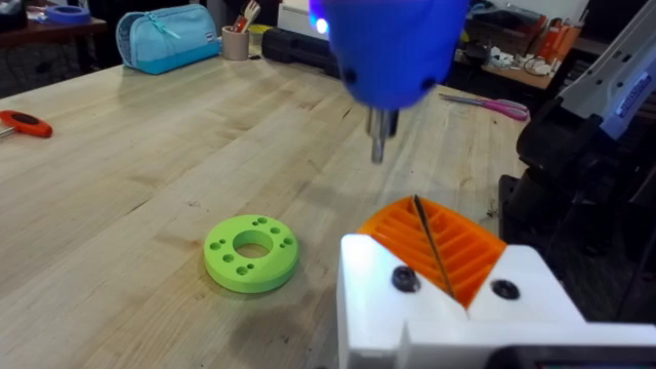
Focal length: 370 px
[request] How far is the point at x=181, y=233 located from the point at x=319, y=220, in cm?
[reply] 14.7
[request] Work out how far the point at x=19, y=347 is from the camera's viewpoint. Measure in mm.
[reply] 262
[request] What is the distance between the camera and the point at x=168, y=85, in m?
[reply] 0.643
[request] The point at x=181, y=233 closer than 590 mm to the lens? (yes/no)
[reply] Yes
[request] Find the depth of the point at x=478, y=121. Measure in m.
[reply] 0.759
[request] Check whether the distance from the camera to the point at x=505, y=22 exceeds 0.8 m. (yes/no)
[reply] Yes
